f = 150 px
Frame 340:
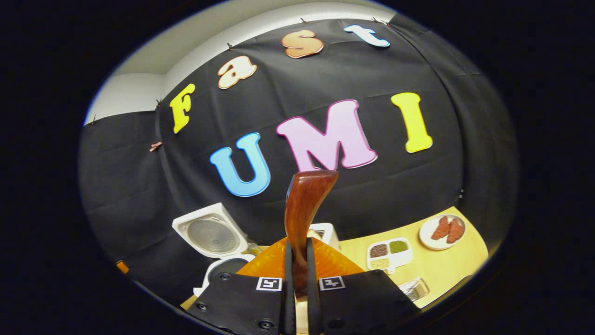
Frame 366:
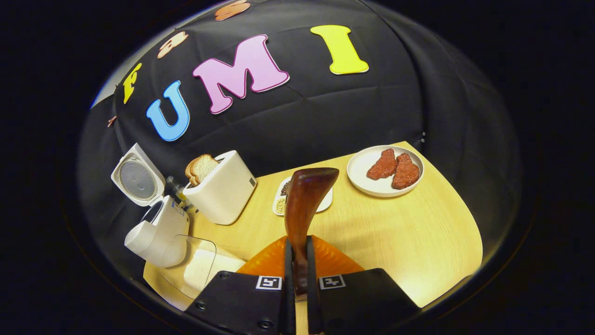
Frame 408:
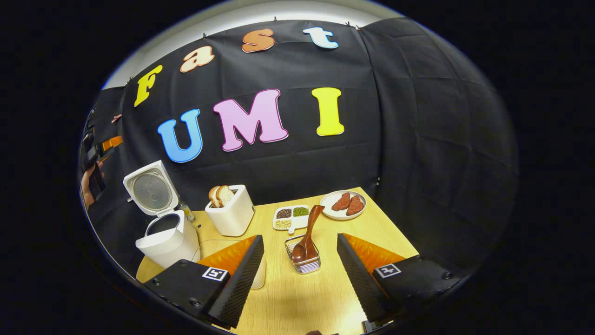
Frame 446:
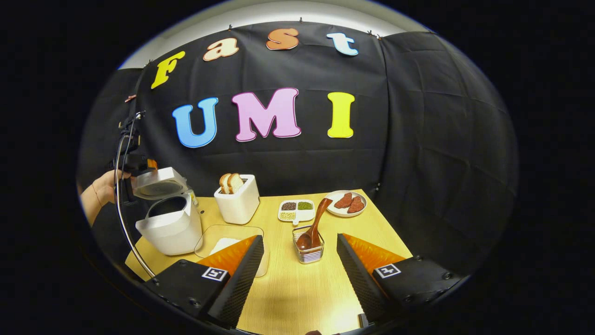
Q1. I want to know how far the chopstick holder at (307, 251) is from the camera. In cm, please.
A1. 34.0

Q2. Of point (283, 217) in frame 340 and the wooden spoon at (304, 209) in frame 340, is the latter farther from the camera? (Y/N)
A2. N.

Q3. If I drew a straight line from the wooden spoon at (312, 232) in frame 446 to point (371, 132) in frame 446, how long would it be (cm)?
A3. 76.3

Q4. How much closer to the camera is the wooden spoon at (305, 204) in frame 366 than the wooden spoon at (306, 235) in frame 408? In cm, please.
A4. 25.5

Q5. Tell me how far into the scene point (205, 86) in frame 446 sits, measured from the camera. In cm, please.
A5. 61.0

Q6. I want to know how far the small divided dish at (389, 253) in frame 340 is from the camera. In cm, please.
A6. 36.6

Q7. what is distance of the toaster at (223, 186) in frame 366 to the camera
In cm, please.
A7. 37.5

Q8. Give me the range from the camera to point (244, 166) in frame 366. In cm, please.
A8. 47.7

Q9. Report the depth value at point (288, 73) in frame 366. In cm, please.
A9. 42.6

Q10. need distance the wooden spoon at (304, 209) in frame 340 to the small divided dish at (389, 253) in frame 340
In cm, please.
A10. 51.0

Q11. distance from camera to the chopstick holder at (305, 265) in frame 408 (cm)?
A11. 30.2

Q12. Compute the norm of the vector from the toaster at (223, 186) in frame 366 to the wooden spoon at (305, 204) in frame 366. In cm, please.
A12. 35.3

